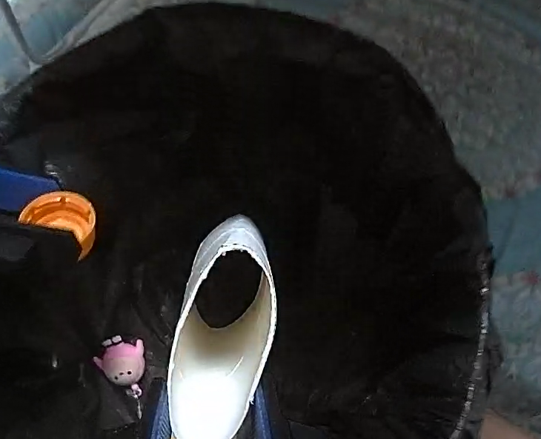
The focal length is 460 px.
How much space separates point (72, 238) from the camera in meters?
0.147

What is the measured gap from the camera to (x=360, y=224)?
8.09 inches

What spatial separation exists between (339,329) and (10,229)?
17.0 cm

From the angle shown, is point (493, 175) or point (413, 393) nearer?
point (413, 393)

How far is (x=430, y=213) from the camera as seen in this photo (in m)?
0.158

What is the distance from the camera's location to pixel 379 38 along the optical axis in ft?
1.234

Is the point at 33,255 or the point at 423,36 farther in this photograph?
the point at 423,36

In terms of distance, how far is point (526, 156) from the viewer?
320 millimetres

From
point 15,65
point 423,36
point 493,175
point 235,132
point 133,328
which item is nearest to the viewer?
point 235,132

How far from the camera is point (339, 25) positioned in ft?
1.271

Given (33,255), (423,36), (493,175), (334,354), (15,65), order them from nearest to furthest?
(33,255)
(334,354)
(493,175)
(423,36)
(15,65)

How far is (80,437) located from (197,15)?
221 mm

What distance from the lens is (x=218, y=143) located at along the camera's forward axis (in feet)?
0.673

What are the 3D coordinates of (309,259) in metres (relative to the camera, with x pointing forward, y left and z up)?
(0.246, -0.021, -0.021)

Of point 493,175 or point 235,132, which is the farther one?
point 493,175

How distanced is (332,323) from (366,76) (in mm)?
137

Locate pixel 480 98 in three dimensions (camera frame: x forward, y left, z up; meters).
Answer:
(0.343, -0.175, 0.105)

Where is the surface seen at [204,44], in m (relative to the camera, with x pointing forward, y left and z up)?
(0.176, 0.025, 0.072)

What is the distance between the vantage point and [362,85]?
160 mm

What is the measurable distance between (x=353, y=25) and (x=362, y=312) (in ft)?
0.917

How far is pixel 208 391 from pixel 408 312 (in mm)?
97

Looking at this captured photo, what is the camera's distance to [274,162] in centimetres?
20.7
